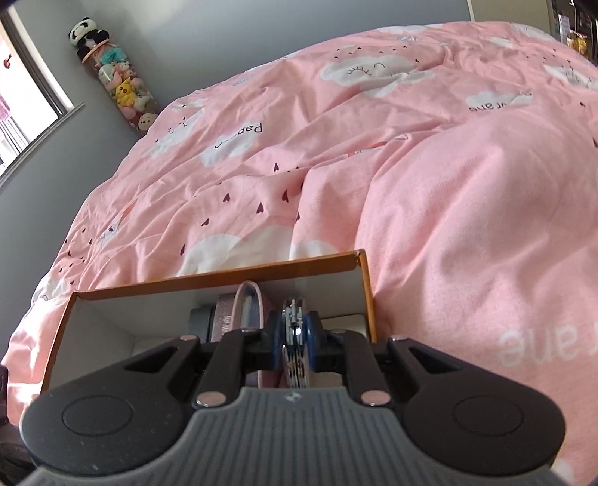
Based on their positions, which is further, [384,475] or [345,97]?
[345,97]

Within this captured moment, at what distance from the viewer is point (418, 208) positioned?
0.607ft

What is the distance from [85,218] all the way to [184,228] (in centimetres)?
48.8

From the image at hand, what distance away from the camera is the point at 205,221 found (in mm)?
345

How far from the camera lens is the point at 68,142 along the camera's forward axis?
124.8 centimetres

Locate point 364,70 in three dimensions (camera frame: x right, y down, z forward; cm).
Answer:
(14.7, -38.3, 48.7)

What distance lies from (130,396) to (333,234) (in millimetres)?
235

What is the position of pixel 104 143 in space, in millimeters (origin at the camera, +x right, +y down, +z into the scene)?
(-1357, -768, 1540)

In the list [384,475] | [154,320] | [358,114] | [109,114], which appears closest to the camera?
[384,475]

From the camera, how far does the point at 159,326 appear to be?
269mm

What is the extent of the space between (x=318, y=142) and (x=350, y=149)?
0.220 feet

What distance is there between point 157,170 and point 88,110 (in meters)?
1.62

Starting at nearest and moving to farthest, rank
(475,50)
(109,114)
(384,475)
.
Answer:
(384,475)
(475,50)
(109,114)

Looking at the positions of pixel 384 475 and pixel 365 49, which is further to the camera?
pixel 365 49

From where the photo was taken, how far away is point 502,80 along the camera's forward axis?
37.4 cm

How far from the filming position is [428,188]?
183 millimetres

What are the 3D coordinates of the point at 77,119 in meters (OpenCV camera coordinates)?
(-1.475, -0.895, 1.304)

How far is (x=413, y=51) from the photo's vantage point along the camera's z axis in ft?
1.66

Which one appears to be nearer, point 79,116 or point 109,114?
point 79,116

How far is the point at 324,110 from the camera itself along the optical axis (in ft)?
1.55

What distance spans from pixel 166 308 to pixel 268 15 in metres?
1.88

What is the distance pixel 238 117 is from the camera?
0.55m

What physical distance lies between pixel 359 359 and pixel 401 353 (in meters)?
0.01
